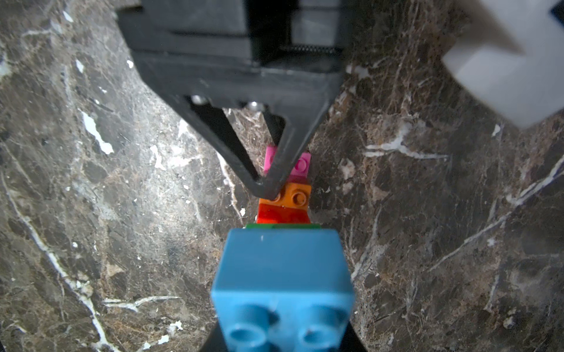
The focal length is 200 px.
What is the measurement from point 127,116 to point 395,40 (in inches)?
7.83

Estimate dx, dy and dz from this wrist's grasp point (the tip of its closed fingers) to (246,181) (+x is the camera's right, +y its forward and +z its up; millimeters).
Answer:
(-18, 13, 50)

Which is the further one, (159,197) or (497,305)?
(497,305)

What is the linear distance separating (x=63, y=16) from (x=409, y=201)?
28.1 cm

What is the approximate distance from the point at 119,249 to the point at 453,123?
11.69 inches

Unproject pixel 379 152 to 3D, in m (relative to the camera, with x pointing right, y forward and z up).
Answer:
(0.081, 0.160, 0.022)

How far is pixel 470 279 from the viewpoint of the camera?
0.201 metres

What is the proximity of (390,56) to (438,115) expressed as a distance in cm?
5.8

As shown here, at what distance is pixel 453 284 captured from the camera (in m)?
0.201

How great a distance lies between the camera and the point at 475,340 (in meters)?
0.225

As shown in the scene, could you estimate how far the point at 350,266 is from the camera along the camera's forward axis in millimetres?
190

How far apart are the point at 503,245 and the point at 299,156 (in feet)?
0.802

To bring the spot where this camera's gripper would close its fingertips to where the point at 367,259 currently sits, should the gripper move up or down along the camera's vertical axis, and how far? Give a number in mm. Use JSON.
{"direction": "down", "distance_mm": 19}

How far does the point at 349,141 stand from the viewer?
157 mm

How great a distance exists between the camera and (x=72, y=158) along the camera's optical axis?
151mm

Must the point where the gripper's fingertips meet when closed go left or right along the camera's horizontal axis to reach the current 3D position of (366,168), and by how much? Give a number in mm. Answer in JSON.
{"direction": "right", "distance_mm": 72}

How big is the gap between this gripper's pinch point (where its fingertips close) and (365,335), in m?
0.187

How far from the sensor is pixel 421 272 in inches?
7.71

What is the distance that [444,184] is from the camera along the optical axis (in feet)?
0.559

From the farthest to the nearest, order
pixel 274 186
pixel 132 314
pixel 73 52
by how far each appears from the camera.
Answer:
pixel 132 314
pixel 73 52
pixel 274 186

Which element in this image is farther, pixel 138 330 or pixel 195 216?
pixel 138 330

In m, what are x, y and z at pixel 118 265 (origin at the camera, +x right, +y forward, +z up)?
(-0.145, 0.179, -0.071)

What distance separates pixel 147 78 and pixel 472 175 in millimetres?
236

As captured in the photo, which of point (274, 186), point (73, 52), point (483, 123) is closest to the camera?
point (274, 186)

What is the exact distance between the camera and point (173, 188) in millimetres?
161

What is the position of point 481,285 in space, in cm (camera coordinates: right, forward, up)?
(20.9, 20.3, -10.1)

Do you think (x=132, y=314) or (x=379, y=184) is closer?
(x=379, y=184)
